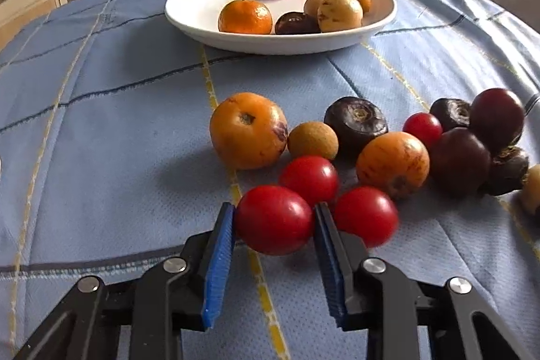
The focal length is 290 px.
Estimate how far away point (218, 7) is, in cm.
32.7
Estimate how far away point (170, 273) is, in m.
0.073
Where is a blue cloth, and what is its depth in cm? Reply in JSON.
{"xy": [93, 107], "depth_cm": 21.9}
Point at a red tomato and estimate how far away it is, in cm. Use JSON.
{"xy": [273, 220], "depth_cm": 10.7}
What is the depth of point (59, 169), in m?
0.174
